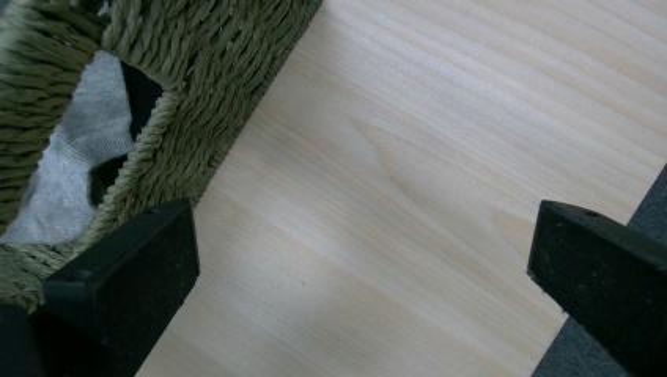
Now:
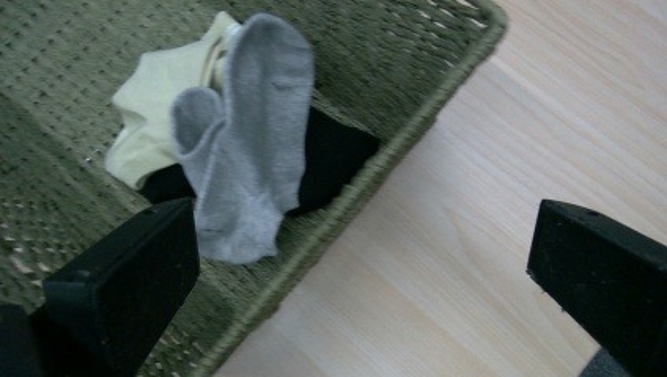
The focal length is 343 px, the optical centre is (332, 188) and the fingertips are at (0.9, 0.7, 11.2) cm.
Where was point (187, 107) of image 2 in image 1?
out of view
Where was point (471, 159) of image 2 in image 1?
[383, 45]
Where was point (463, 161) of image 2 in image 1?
[371, 49]
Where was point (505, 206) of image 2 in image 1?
[438, 103]
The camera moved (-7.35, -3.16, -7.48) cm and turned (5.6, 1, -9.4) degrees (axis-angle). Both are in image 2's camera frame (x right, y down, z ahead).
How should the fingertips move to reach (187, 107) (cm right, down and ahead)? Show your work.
Match in image 1: out of view, so can't triangulate
Estimated depth ~ 20.6 cm
Right of the camera = (x - centre x) * depth / focal length = (187 - 332) * 20.6 / 343 = -8.7 cm
Down from the camera = (y - centre y) * depth / focal length = (107 - 188) * 20.6 / 343 = -4.9 cm
From the fingertips = (right, down, depth) - fingertips = (-8.7, -4.9, 20.6) - (0.9, 0.7, 11.2) = (-9.6, -5.6, 9.4) cm
If I closed now, would that point be between the fingertips? no
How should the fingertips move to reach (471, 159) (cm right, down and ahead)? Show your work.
Match in image 1: (383, 45)
Lens distortion: small
Corrected for the turn = (383, 45) rotated by (-5.6, -1, 9.4) degrees = (394, 92)
Parallax in x = 394 - 471 = -77 px
Pixels from centre = 394 - 332 = 62 px
Depth = (focal length * move right - pixels from centre * move ahead) / parallax = (343 * (-7.35) - 62 * (-7.48)) / (-77) = (-2521.05 - (-463.76)) / (-77) = -2057.29 / (-77) = 26.7 cm
Right of the camera = (x - centre x) * depth / focal length = (471 - 332) * 26.7 / 343 = 10.8 cm
Down from the camera = (y - centre y) * depth / focal length = (159 - 188) * 26.7 / 343 = -2.3 cm
From the fingertips = (right, down, depth) - fingertips = (10.8, -2.3, 26.7) - (0.9, 0.7, 11.2) = (9.9, -3.0, 15.5) cm
If I closed now, would that point be between the fingertips? no
